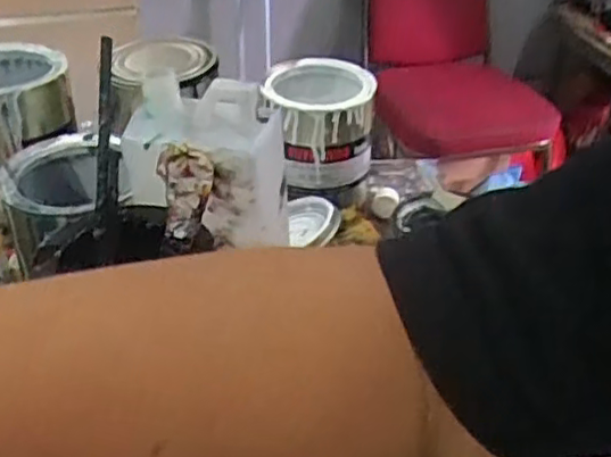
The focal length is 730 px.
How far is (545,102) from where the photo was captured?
6.391ft

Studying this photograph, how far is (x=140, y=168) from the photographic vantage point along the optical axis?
0.475 meters

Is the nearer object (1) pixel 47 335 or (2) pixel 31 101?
(1) pixel 47 335

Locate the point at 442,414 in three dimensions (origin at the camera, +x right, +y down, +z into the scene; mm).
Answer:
(40, 55, 215)

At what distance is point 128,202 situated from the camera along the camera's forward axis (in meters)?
0.496

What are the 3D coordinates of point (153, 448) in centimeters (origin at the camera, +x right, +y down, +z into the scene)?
(-3.2, 4.6, 15.5)

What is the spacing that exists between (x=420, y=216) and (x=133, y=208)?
0.311 metres

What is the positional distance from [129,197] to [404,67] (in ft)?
5.033

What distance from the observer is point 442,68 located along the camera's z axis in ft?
6.297

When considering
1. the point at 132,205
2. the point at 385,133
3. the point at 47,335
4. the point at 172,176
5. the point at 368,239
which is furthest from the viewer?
the point at 385,133

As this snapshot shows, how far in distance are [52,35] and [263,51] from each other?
1.705 ft

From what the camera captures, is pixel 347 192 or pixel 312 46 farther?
pixel 312 46

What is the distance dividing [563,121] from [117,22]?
1.229m

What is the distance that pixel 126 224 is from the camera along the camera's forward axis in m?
0.483

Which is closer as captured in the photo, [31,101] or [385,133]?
[31,101]

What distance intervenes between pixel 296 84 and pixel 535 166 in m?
1.559

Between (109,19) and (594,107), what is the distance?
1.292 meters

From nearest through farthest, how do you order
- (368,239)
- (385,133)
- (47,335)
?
(47,335), (368,239), (385,133)

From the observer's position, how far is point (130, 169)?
0.478 meters

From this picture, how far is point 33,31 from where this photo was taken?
1768mm

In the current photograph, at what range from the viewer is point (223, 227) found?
482 mm

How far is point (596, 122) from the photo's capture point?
2.040m

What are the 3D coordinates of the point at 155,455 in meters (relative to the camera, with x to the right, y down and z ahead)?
(-0.032, 0.048, 0.155)
